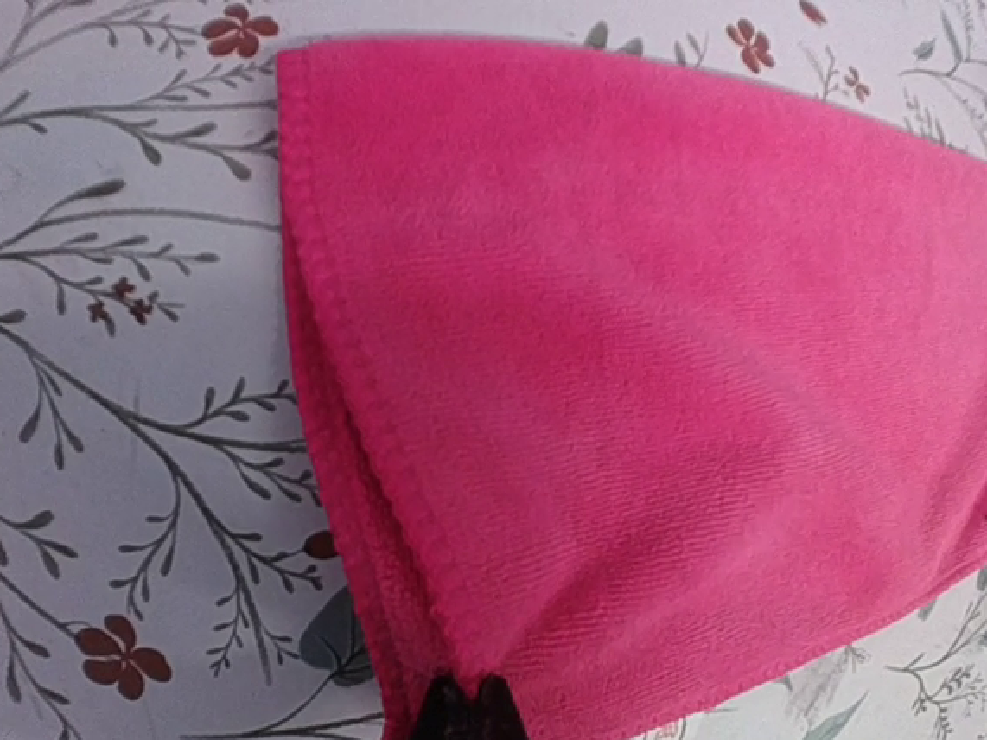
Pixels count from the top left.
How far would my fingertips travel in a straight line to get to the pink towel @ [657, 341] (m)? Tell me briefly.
About 0.076 metres straight-line.

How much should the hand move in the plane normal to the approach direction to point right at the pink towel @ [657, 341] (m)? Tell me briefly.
It's 0.037 metres right and 0.050 metres up.

